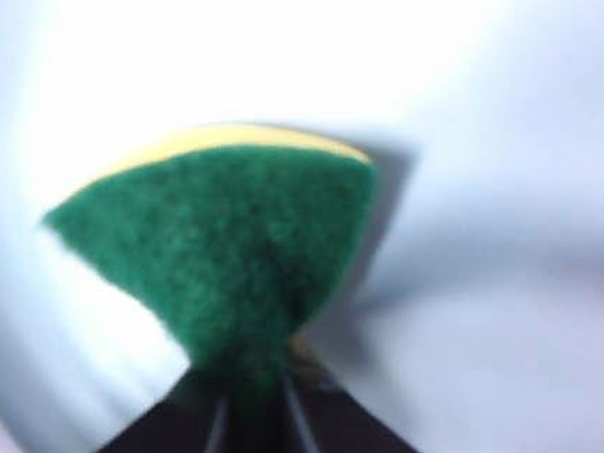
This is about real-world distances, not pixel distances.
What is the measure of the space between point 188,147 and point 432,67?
0.057 metres

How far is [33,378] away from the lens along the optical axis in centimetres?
17.4

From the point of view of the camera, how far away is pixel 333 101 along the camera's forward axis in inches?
5.78

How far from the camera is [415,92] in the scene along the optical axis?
146 millimetres

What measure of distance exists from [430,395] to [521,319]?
30mm

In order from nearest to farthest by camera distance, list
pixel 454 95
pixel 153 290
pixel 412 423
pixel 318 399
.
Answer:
1. pixel 318 399
2. pixel 153 290
3. pixel 454 95
4. pixel 412 423

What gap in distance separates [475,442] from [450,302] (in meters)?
0.036

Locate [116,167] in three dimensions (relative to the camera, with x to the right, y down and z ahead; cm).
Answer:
(-4.2, -1.3, 14.1)

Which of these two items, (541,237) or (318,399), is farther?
(541,237)

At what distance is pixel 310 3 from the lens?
0.140 m

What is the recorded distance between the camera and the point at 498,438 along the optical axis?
0.165 m

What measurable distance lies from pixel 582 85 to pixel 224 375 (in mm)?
100

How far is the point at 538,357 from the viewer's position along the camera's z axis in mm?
164

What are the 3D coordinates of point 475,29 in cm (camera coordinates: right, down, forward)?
(3.7, -4.3, 14.1)

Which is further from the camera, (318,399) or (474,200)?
(474,200)

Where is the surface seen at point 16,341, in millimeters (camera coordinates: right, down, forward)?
(-79, 32, 172)

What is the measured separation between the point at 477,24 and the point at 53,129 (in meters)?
0.101

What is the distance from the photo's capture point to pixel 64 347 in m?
0.174

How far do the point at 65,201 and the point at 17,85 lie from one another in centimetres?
3.2

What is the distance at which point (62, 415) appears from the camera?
0.578 ft

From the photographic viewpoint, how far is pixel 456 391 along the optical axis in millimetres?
167

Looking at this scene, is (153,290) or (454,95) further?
(454,95)

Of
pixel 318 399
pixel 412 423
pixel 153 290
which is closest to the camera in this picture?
pixel 318 399
